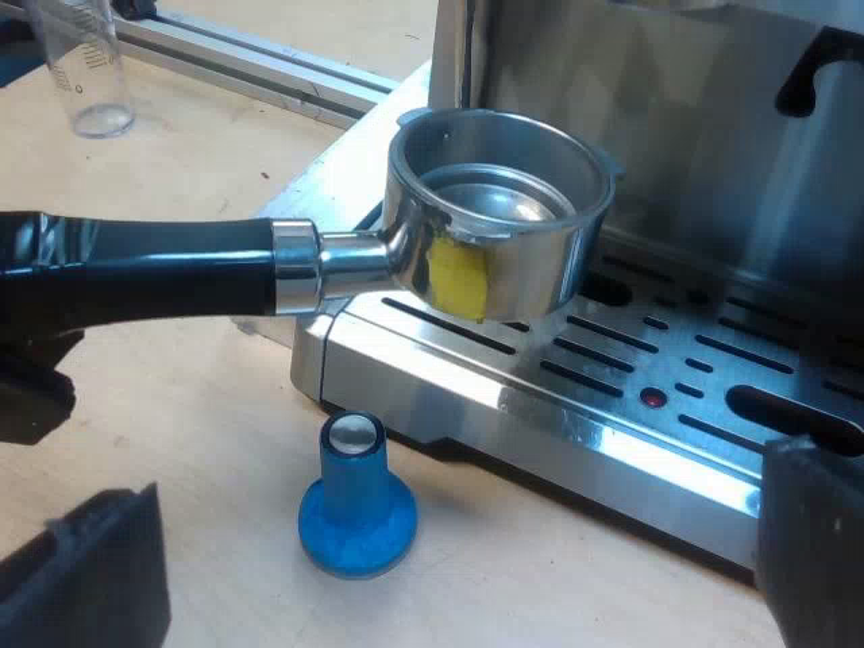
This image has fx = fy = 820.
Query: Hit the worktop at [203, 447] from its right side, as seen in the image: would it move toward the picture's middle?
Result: no
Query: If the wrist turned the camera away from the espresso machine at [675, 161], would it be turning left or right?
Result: left
